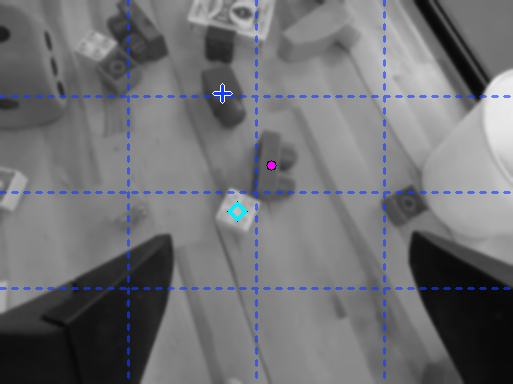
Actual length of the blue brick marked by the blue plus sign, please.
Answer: 2.5in
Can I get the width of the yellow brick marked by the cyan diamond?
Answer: 1.2in
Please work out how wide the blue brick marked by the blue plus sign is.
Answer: 1.4in
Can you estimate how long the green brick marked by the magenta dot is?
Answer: 2.7in
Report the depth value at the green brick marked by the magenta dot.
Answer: 13.1in
